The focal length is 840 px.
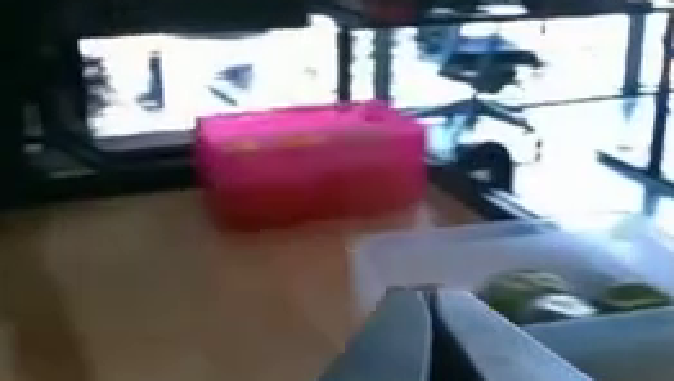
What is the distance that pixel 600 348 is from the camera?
38.3 cm

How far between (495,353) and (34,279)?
1.793 feet

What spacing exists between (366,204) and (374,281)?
25.2cm

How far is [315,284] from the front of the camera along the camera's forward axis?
0.57 metres

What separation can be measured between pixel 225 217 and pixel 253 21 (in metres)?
0.55

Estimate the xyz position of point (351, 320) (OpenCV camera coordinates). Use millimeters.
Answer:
(9, 80, 518)

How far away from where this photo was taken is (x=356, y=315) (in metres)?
0.53

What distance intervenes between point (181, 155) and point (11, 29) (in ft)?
0.88

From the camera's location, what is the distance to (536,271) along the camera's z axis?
1.679ft

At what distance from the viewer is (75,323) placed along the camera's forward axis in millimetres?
518

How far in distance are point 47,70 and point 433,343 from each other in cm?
68.6

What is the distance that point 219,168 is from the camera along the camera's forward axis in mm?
650

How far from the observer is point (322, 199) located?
68.1 cm

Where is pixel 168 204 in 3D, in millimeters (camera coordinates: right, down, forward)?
(-144, 12, 724)

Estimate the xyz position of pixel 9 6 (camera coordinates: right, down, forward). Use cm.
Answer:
(-20.9, -11.8, 53.9)

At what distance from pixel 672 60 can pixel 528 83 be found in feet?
3.48

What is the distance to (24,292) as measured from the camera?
562mm

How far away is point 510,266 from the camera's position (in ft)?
1.65
